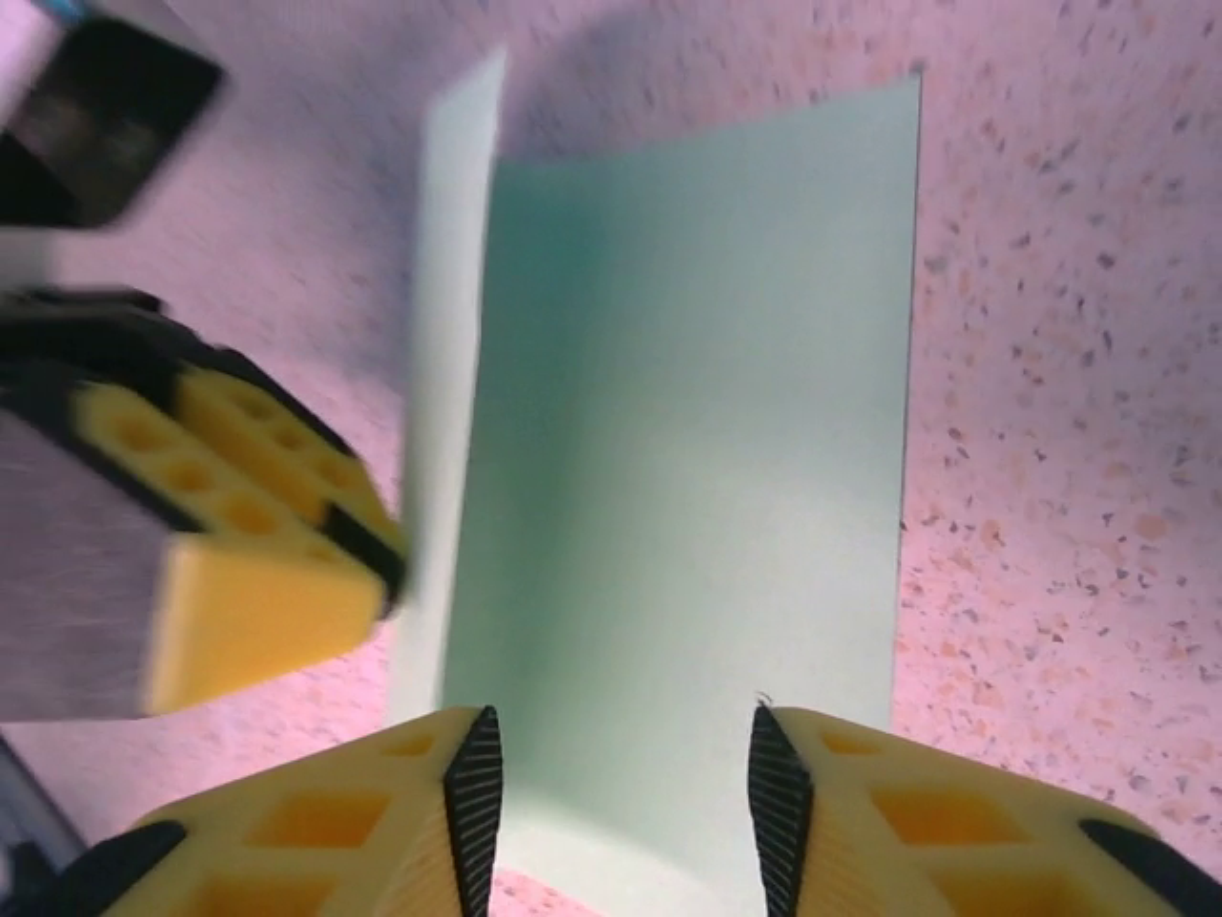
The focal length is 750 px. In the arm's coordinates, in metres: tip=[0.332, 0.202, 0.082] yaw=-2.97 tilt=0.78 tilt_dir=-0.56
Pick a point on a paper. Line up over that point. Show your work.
Paper: at (676, 558)
Where the gripper would land: (843, 642)
Gap right in the picture ~ -0.040 m
Gap up in the picture ~ 0.015 m
Picture right, in the arm's axes = (cos(yaw), sin(yaw)) = (cos(-2.97), sin(-2.97)) = (-0.985, -0.171)
Picture up, in the arm's axes = (-sin(yaw), cos(yaw)) = (0.171, -0.985)
Move = gap right * picture right + gap up * picture up = -0.040 * (-0.985, -0.171) + 0.015 * (0.171, -0.985) = (0.042, -0.008) m
Target = tip + move = (0.332, 0.202) + (0.042, -0.008) = (0.374, 0.194) m
Distance to move = sqrt(0.042**2 + (-0.008)**2) = 0.043 m
Lined up before the move (within 0.02 m)? 0.043 >= 0.02, so no
